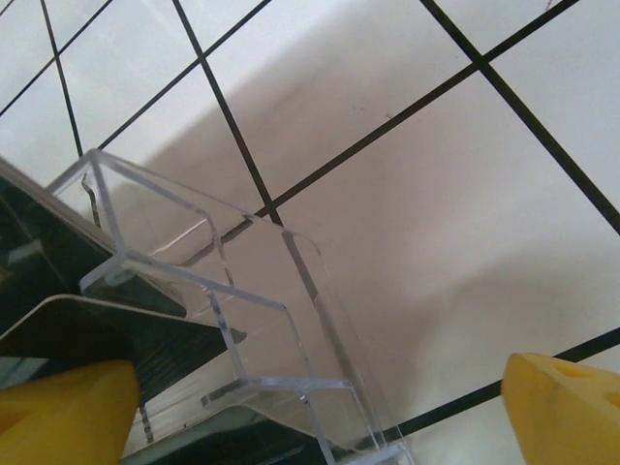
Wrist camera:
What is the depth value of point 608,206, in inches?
4.6
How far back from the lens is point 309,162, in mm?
164
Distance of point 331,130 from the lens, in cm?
16.3
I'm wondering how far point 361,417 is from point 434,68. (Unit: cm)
13.3
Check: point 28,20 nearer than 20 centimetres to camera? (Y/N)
N.
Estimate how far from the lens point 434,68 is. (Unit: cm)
14.8
